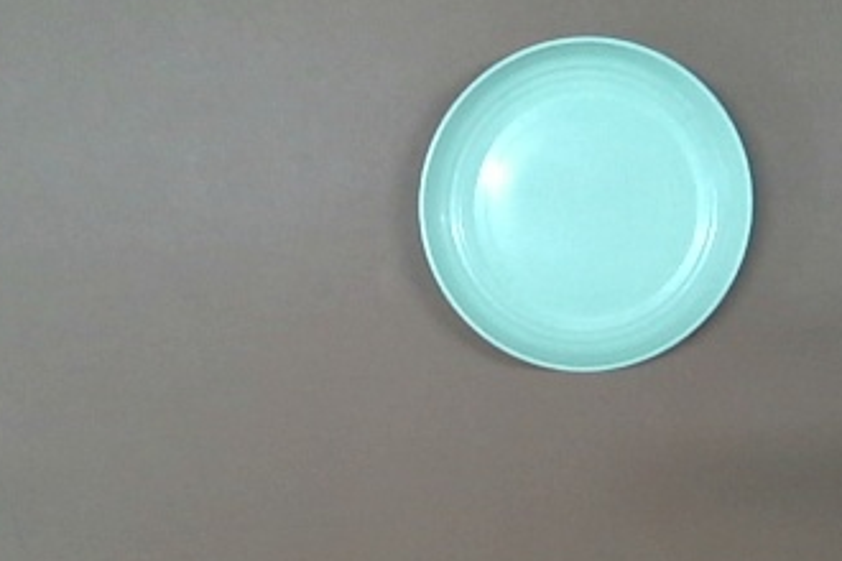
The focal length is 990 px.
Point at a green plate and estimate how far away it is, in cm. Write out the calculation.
Pixel: (585, 192)
Edges: (419, 205), (751, 205)
Span in the image = 751 - 419 = 332 px
Actual span: about 19.9 cm
Depth = focal length * actual span / span in the image = 990 * 19.9 / 332 = 59.3 cm
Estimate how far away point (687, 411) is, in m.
0.637
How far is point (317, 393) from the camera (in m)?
0.646
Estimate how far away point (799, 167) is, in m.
0.610
